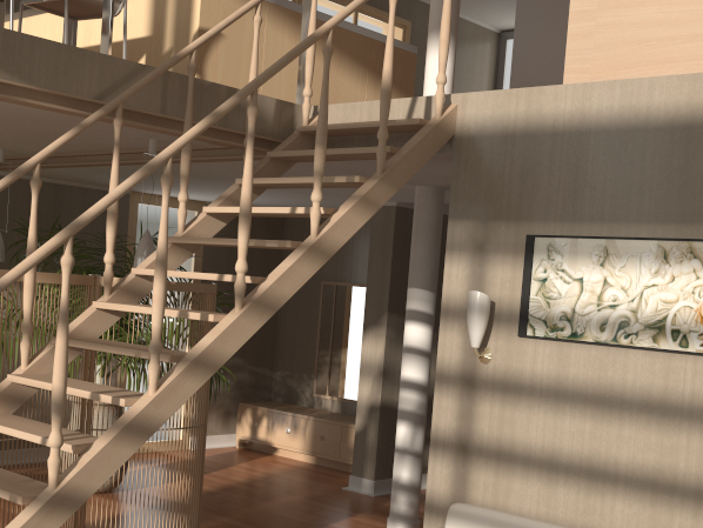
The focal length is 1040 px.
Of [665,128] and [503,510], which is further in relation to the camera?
[503,510]

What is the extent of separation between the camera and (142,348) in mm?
4375

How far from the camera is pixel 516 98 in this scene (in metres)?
5.14

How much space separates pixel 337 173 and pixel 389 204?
1.87 metres

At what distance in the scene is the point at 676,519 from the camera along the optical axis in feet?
14.6

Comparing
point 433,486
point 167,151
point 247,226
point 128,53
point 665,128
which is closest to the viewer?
point 167,151

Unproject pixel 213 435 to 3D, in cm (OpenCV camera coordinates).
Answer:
(-137, 170, 1022)

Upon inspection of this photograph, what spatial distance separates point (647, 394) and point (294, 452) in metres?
5.78

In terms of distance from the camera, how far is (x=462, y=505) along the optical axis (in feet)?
15.4

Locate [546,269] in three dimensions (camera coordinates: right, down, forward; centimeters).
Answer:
(91, 3, 494)

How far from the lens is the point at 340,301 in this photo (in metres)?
10.3

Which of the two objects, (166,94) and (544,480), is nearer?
(544,480)

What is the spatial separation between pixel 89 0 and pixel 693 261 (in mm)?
3530

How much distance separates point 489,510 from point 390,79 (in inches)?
80.5

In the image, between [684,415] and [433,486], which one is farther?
[433,486]

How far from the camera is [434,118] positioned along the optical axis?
532cm

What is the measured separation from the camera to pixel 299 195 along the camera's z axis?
8.58 metres

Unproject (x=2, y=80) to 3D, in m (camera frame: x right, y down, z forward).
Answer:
(-1.54, -0.81, 4.63)

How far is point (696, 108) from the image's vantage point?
14.9ft

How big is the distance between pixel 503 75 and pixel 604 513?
9581 mm

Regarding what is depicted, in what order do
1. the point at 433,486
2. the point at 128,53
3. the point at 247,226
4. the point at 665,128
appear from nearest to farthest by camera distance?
1. the point at 247,226
2. the point at 665,128
3. the point at 433,486
4. the point at 128,53

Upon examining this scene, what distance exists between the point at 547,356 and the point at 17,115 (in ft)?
10.3

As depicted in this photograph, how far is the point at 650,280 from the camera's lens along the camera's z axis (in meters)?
4.59
